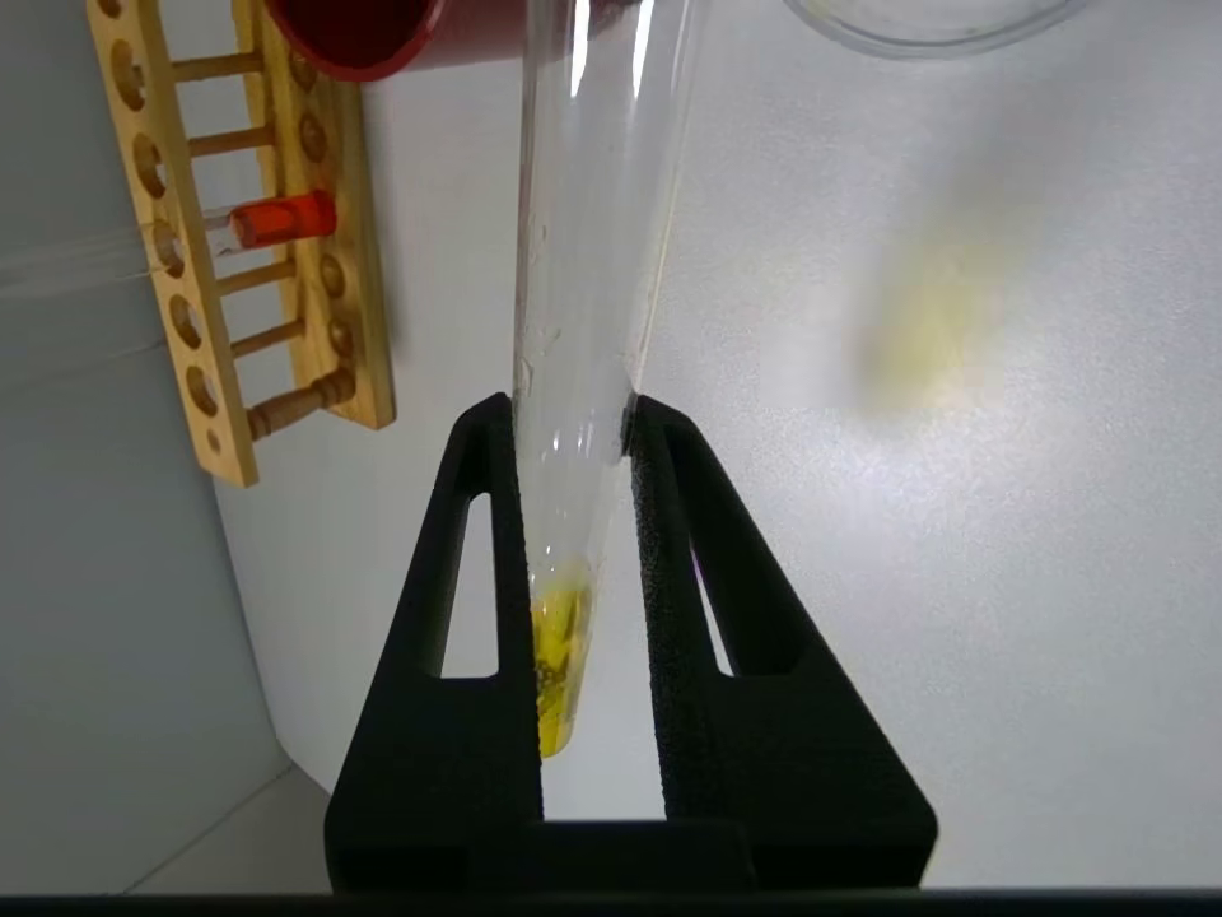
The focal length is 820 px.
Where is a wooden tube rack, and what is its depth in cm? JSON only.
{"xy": [303, 135], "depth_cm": 34.9}
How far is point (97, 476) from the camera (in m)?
0.54
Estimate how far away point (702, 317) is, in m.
0.27
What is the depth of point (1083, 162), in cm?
18.3
